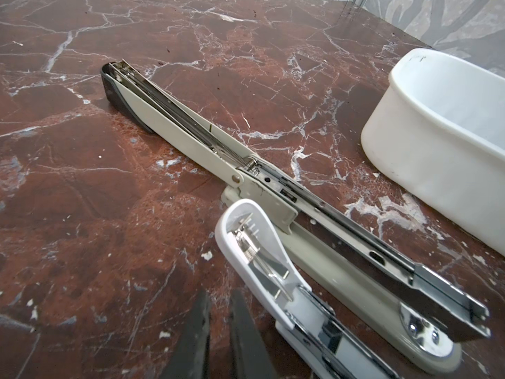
Sliding the long grey stapler at [205, 132] over to the small white stapler at [261, 261] would move it in the image in this vertical direction: down.
The correct sideways move for the gripper to line up with the small white stapler at [261, 261] is to the right.
